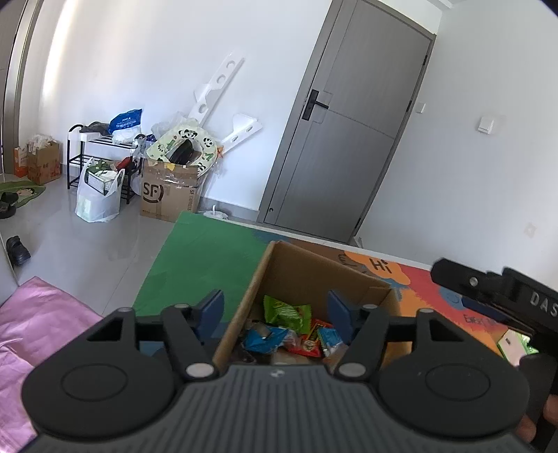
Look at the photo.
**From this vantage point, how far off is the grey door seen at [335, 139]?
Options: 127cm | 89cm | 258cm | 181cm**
181cm

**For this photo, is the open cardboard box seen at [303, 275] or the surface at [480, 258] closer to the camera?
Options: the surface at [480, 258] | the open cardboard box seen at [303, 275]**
the open cardboard box seen at [303, 275]

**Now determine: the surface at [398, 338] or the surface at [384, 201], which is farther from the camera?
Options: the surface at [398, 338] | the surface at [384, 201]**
the surface at [384, 201]

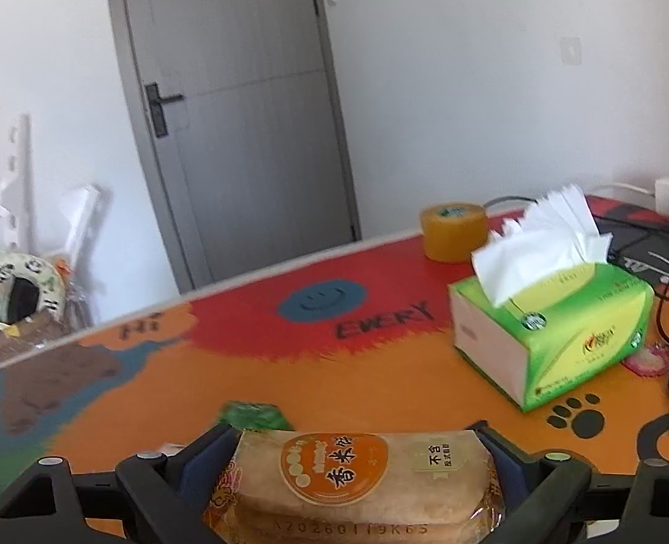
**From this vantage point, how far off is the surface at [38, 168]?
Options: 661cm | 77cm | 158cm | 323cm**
158cm

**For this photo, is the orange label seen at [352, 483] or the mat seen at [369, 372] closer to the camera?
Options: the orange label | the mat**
the orange label

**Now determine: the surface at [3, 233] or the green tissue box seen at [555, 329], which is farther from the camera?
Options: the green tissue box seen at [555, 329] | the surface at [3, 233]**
the surface at [3, 233]

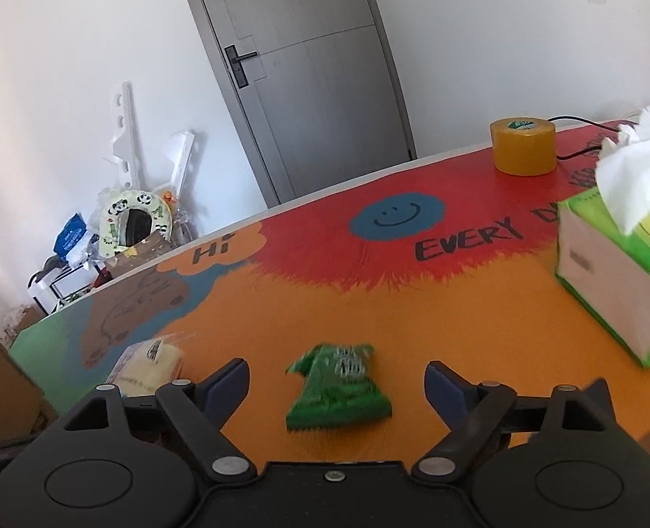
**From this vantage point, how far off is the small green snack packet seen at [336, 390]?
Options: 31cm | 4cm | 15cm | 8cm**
15cm

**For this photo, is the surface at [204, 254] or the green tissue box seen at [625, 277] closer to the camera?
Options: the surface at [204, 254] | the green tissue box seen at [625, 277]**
the green tissue box seen at [625, 277]

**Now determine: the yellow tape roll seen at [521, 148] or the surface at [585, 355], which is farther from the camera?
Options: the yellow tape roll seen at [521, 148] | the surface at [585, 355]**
the yellow tape roll seen at [521, 148]

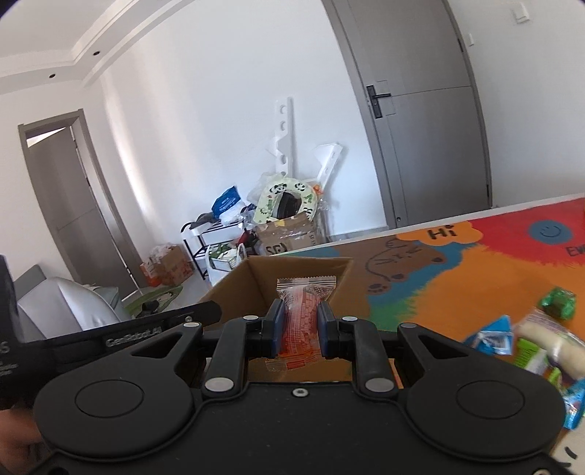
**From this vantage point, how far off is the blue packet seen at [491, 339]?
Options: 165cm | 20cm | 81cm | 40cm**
20cm

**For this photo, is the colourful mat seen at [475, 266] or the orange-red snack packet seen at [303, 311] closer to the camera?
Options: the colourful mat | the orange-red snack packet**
the orange-red snack packet

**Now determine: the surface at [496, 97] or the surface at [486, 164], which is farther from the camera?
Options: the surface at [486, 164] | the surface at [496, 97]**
the surface at [486, 164]

